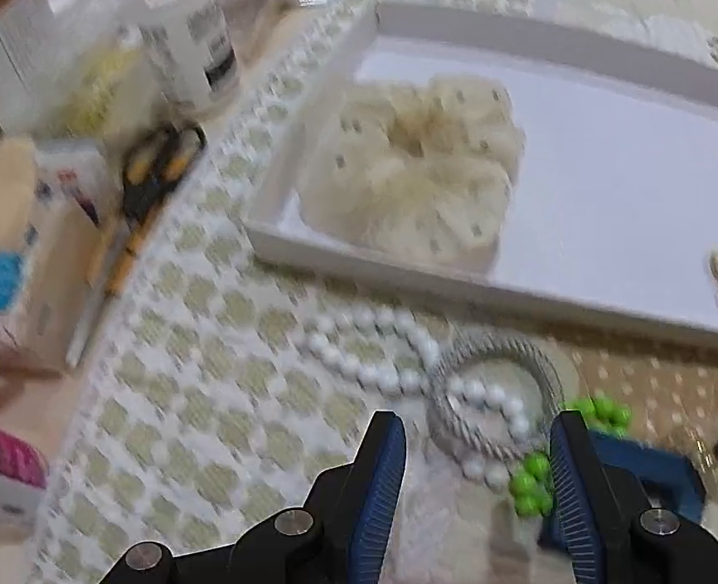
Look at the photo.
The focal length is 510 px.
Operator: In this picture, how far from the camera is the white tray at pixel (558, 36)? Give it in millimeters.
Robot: About 299 millimeters.
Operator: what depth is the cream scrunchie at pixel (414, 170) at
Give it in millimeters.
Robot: About 241 millimeters.
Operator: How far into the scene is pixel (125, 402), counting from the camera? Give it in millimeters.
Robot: About 231 millimeters.
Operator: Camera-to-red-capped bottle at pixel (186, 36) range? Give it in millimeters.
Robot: About 272 millimeters.
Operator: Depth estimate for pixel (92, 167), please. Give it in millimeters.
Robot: About 265 millimeters.
